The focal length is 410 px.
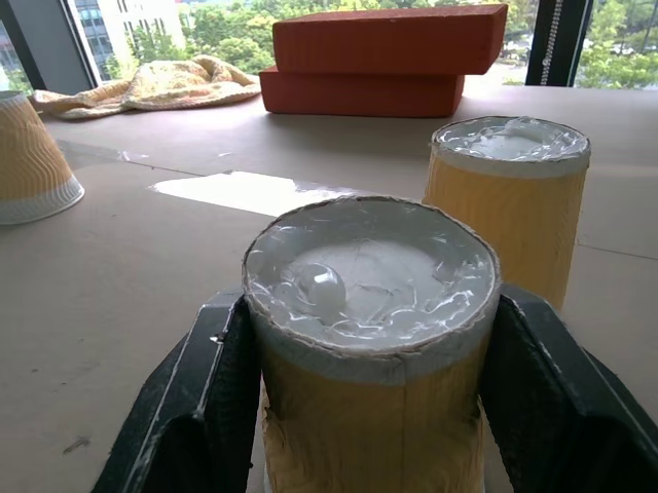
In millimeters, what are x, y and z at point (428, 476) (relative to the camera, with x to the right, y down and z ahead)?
(20, 44, 78)

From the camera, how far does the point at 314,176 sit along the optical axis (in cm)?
33.5

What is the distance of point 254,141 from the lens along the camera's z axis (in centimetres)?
42.6

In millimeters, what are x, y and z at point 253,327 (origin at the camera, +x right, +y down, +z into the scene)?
(-14, 16, 82)

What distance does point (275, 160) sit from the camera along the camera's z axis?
373 millimetres

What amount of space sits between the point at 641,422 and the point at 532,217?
0.09 m

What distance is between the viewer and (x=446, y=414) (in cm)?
7.4

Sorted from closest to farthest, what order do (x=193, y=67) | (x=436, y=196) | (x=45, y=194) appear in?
(x=436, y=196)
(x=45, y=194)
(x=193, y=67)

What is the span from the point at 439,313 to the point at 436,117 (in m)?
0.41

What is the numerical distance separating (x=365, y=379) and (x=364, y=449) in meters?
0.02

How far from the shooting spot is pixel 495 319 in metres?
0.08

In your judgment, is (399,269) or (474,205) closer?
(399,269)

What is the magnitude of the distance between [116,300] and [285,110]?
1.155 ft

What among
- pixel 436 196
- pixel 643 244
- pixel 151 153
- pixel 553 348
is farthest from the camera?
pixel 151 153

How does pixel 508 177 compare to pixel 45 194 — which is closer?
pixel 508 177

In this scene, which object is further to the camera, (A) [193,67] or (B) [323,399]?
(A) [193,67]

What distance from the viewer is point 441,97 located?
423 millimetres

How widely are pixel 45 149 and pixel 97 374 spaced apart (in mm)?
216

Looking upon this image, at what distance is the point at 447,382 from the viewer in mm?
70

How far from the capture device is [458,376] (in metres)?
0.07

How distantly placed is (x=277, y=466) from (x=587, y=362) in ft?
0.21

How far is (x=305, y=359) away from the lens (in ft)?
0.23

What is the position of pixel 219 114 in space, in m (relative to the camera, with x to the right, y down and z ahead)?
(-0.137, -0.174, 0.534)
